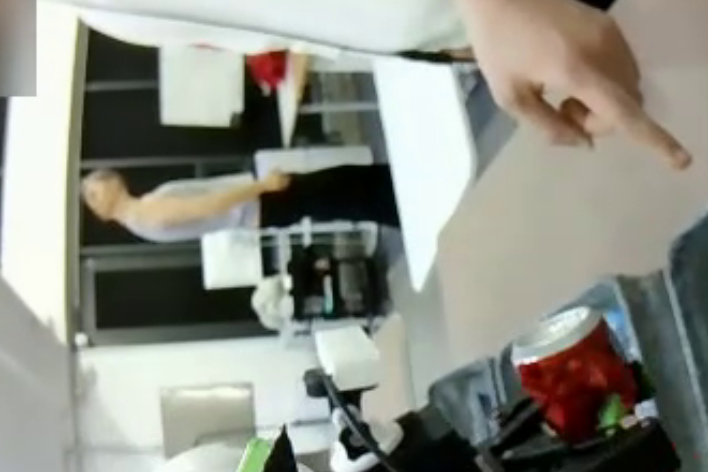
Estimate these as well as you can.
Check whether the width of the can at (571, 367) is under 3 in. yes
